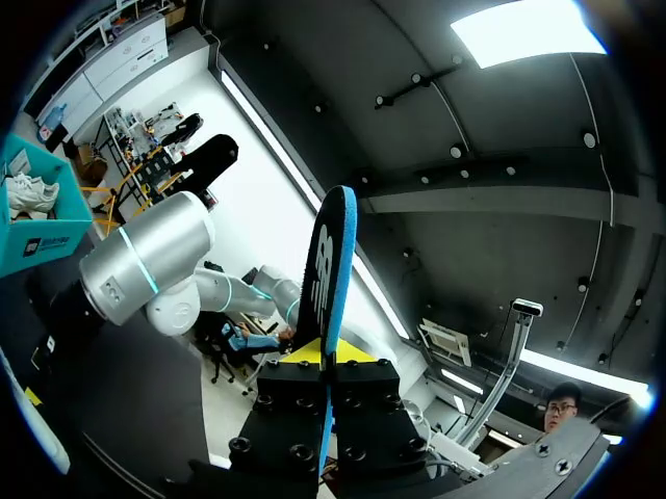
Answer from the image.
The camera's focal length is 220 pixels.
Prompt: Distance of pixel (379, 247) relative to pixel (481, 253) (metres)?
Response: Around 1.69 m

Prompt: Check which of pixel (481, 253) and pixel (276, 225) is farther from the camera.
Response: Pixel (276, 225)

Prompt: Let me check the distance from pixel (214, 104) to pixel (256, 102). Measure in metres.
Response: Around 0.79 m

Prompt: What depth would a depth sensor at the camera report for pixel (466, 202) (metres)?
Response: Around 1.73 m

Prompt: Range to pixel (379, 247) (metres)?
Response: Around 3.59 m

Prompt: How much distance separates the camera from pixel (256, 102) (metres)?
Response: Around 2.38 m

